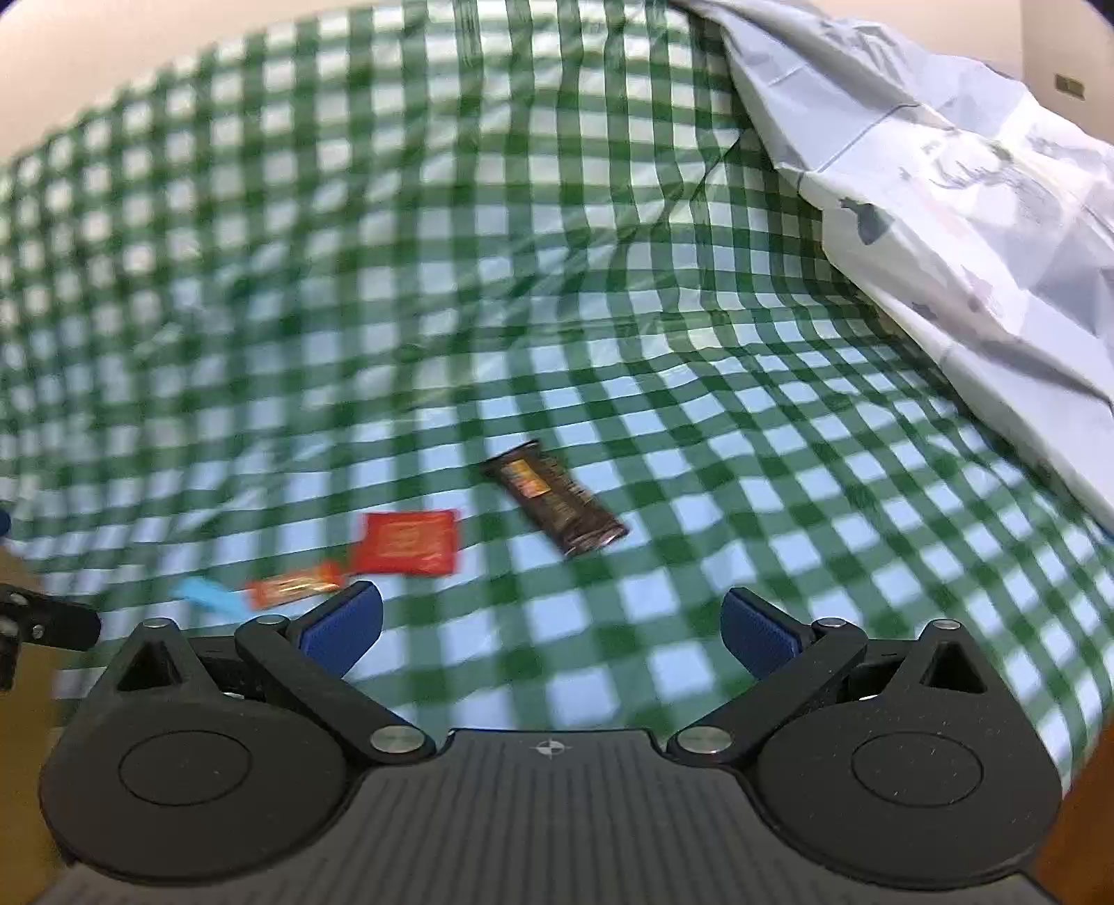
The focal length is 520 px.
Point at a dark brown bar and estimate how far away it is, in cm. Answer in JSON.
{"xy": [553, 507], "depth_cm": 36.5}
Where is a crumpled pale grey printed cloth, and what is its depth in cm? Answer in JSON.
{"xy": [960, 209], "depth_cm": 46.4}
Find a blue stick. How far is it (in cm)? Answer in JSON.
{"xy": [206, 592], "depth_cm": 32.3}
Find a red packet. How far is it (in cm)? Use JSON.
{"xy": [408, 543], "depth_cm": 36.0}
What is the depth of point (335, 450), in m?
0.44
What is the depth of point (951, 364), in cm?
44.0
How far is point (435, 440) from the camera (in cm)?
44.8
